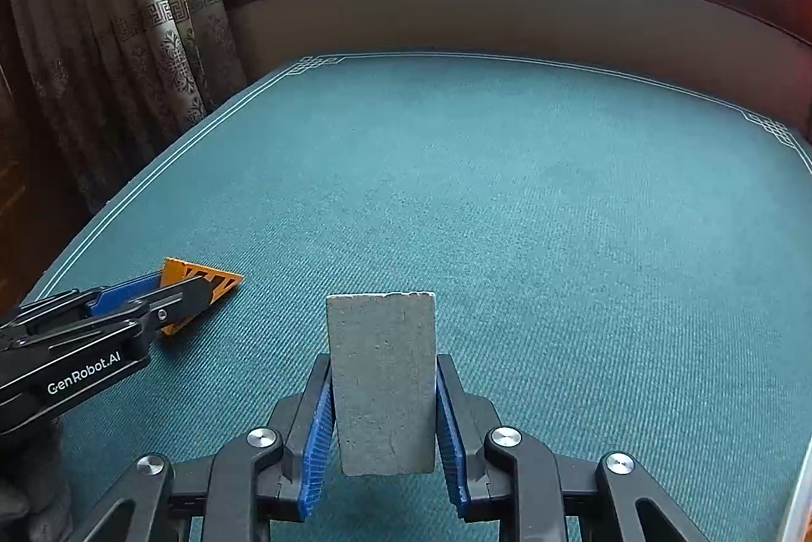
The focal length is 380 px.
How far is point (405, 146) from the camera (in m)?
0.299
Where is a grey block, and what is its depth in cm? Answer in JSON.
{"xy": [383, 382], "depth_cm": 10.1}
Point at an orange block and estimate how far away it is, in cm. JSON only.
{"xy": [199, 276], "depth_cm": 18.7}
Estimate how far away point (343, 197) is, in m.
0.265
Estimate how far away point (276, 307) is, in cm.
20.7
